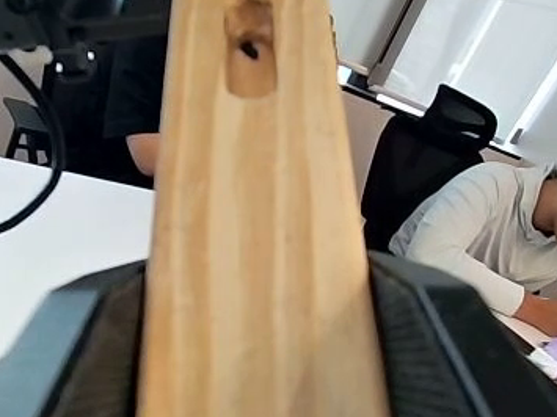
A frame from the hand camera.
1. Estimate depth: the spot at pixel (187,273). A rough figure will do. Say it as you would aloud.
Eight centimetres.
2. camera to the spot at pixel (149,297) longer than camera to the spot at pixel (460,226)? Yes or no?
No.
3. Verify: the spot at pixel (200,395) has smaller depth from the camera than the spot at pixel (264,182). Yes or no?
Yes.
